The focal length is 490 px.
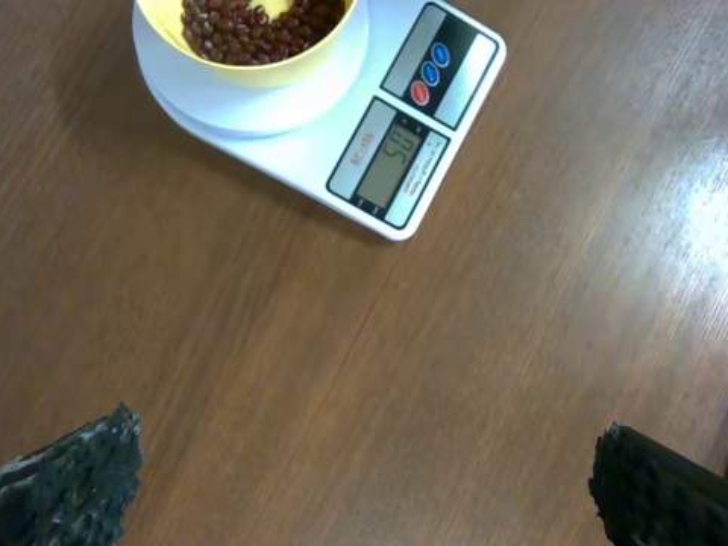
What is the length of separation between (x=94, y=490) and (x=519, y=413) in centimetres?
27.4

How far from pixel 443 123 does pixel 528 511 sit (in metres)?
0.25

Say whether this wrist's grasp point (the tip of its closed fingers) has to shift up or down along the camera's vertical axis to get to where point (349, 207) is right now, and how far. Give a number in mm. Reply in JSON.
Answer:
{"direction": "up", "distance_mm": 74}

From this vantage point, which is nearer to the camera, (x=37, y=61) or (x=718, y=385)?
(x=718, y=385)

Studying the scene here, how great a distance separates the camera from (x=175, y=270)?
12.59 inches

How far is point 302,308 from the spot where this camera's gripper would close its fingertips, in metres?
0.23

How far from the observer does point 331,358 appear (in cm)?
31.3

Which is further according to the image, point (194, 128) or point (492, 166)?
point (492, 166)

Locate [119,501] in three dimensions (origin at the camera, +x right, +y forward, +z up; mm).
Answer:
(-44, 89, -41)

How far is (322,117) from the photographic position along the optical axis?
1.000ft

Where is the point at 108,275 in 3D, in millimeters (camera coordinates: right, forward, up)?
(-164, 320, -1)

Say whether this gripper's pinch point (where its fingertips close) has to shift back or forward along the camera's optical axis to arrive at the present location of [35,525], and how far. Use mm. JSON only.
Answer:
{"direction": "back", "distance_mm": 27}

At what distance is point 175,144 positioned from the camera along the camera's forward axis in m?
0.33

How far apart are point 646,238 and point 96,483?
0.34m

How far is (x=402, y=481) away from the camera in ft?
1.00

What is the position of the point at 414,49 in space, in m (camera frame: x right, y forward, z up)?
(0.033, 0.312, 0.142)

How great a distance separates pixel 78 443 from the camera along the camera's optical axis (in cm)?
7.9

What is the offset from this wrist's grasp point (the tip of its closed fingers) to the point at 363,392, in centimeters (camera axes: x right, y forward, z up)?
(-0.2, 21.6, -4.1)

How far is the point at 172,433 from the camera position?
0.31 m

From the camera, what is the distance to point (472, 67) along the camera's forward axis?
315mm

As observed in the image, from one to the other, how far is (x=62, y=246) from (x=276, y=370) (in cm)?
16.1

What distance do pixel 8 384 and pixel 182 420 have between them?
113 mm

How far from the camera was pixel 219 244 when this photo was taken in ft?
1.05

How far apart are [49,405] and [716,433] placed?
424 mm
